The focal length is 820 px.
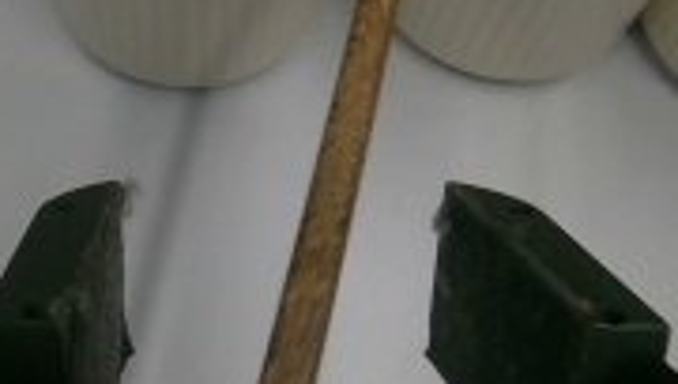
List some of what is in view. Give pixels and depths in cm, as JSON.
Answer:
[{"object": "wooden chopstick", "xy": [318, 250], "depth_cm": 9.8}]

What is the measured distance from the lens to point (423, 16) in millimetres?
255

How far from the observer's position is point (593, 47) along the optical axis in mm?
258

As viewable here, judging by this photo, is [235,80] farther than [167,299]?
Yes

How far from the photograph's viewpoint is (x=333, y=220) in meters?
0.100

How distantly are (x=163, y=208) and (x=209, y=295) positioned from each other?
0.030 meters

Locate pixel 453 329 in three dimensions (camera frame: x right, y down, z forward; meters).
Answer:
(0.013, 0.016, 0.101)

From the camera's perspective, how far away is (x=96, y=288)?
0.083 m

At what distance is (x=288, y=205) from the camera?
242 millimetres

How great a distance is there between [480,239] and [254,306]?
0.141 metres

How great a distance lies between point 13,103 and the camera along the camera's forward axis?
24.2cm

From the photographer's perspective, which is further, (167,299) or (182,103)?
(182,103)

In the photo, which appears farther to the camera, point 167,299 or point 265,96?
point 265,96

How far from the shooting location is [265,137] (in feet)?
0.822

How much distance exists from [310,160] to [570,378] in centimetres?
17.8

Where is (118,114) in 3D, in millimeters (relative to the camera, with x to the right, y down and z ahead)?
(-68, -24, 246)

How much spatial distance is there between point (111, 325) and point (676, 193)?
21.3 centimetres

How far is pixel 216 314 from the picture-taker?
0.224m
